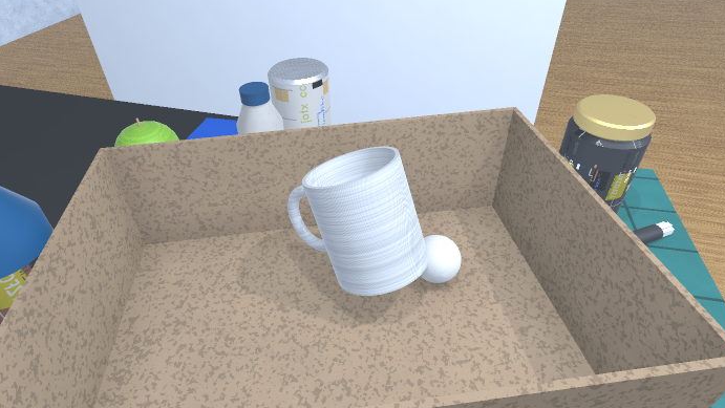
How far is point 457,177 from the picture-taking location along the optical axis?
0.459m

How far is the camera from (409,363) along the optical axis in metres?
0.351

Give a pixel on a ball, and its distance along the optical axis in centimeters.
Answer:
[441,259], 38.4 centimeters

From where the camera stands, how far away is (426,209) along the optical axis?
48.1cm

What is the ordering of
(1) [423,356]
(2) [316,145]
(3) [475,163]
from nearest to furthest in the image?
(1) [423,356] < (2) [316,145] < (3) [475,163]

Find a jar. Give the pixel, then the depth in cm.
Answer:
(608, 143), 39.2 cm

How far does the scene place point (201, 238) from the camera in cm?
45.5

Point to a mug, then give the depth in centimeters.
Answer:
[363,220], 32.2 centimeters

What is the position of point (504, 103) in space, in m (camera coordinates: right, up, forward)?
(0.285, 0.204, 0.907)

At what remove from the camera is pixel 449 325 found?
0.377 metres

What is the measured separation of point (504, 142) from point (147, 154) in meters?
0.335

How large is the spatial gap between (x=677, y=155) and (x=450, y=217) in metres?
1.618

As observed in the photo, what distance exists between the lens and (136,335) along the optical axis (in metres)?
0.368

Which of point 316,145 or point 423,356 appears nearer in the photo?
point 423,356

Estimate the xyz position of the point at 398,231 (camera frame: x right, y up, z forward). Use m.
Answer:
(0.026, -0.020, 0.333)

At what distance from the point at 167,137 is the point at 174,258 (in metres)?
0.158

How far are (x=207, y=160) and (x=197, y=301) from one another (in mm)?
128

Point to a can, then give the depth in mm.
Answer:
(301, 92), 506 mm

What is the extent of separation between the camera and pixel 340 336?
1.209 ft

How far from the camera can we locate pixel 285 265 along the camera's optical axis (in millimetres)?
427
